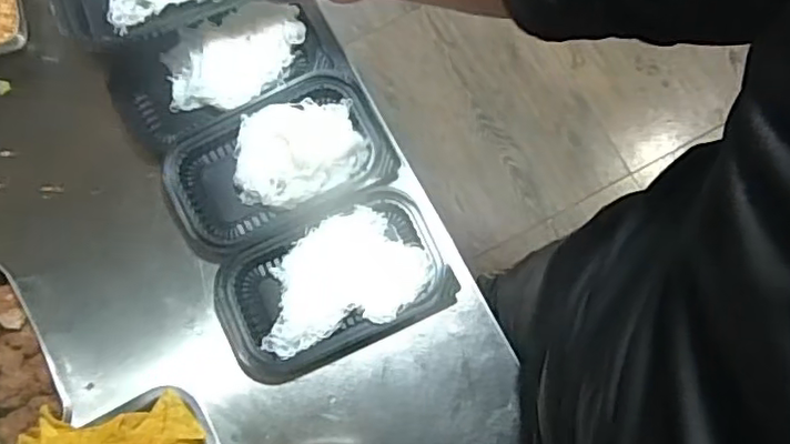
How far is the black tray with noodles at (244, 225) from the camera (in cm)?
69.8
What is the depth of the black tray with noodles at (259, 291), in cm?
67.2
